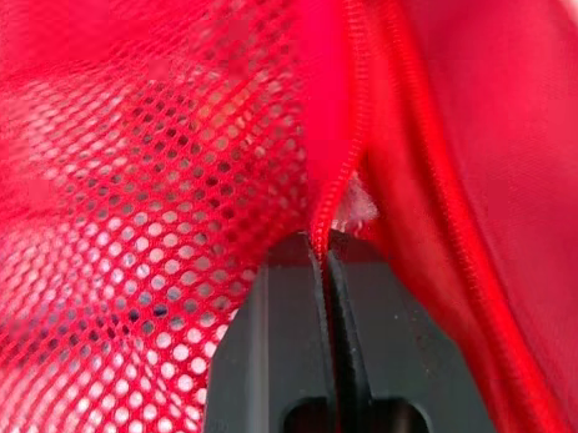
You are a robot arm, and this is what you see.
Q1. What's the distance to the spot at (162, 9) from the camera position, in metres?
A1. 0.126m

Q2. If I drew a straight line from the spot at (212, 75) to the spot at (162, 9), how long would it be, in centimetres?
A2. 3.0cm

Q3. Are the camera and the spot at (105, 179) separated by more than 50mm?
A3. yep

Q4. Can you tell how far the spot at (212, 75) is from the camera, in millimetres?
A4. 113mm

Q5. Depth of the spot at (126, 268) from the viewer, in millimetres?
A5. 104mm

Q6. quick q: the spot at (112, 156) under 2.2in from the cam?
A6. nope

